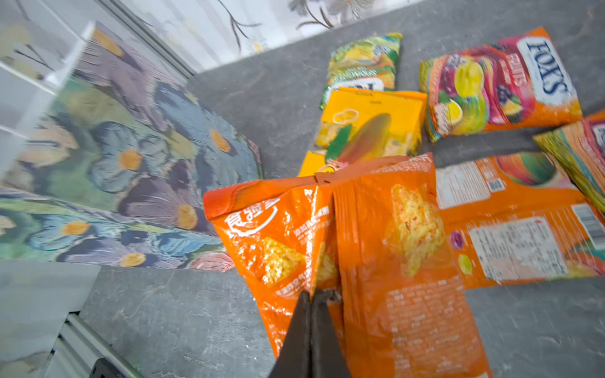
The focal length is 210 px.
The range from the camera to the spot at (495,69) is 26.0 cm.
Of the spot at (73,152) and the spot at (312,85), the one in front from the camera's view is the spot at (73,152).
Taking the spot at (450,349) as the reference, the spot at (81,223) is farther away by 9.8 cm.
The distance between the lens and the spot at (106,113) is 18.7 cm.
